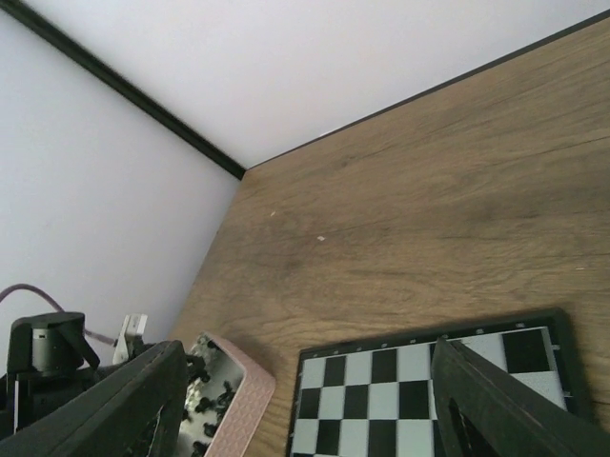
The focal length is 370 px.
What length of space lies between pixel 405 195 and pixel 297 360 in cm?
25.3

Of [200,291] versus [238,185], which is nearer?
[200,291]

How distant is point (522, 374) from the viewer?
0.888 feet

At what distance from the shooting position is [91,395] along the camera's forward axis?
6.5 centimetres

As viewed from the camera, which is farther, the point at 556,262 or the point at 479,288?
the point at 479,288

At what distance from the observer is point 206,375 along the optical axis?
56.3 centimetres

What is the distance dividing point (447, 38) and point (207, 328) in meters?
0.608

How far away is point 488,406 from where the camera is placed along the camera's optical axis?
0.070m

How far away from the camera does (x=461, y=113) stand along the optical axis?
48.7 cm

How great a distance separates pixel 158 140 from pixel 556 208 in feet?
2.674

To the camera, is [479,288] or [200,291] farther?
[200,291]

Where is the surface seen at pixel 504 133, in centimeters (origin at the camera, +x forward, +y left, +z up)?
(41.9, -22.9, 10.8)

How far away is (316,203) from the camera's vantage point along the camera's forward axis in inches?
24.78

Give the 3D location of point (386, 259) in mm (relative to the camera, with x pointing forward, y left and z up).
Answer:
(450, -101, -38)

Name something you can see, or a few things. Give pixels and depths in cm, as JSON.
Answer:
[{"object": "board", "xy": [419, 382], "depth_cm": 32.3}, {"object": "tray", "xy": [246, 392], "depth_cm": 44.7}]

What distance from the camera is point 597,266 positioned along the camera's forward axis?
0.287 meters

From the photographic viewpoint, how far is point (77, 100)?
777mm

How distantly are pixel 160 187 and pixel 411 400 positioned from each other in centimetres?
74.1
